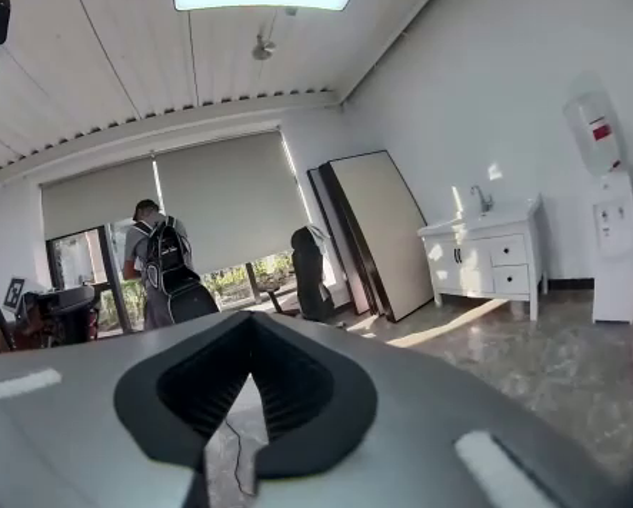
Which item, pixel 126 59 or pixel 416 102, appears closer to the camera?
pixel 126 59

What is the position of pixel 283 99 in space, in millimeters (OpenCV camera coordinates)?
(-348, -2078, 2452)

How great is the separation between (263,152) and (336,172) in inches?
42.16

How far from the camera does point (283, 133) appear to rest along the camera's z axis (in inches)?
104.58

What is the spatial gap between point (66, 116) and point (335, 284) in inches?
147.62

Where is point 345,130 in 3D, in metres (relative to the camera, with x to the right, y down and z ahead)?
(0.506, -1.791, 2.963)

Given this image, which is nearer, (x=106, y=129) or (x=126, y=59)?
(x=126, y=59)

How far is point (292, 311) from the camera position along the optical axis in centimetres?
209.1

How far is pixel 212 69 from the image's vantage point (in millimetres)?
1495

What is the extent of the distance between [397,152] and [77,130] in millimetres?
4038

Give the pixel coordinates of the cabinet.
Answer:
(490,261)

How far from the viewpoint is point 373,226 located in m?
2.410

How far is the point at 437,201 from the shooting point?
2.425m

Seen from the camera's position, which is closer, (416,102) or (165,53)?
(165,53)

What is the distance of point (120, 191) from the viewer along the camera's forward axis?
189.7cm

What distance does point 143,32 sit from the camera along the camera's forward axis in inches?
28.83

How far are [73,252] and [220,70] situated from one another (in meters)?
2.980

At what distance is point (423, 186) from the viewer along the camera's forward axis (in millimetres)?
2508
